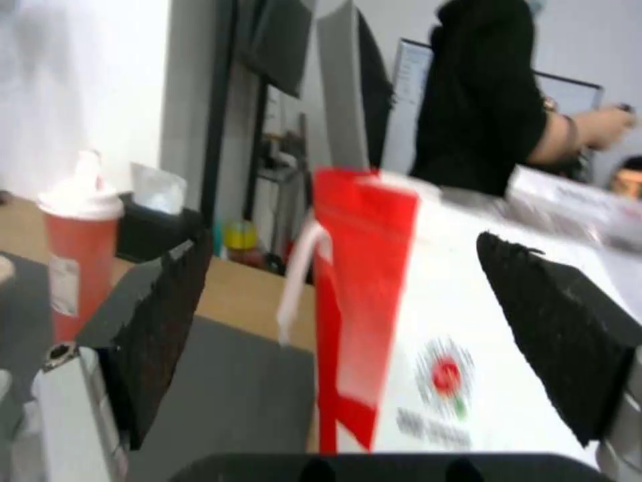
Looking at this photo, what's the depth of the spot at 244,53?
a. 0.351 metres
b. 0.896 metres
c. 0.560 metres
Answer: b. 0.896 metres
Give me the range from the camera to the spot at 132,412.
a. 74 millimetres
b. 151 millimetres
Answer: a. 74 millimetres
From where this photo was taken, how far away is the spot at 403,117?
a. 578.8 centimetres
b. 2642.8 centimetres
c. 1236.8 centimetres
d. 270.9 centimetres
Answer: d. 270.9 centimetres
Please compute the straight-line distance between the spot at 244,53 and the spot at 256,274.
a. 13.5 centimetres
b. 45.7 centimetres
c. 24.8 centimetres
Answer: b. 45.7 centimetres
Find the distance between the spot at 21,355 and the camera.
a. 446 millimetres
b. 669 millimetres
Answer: a. 446 millimetres
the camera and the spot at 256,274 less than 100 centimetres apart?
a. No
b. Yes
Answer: b. Yes
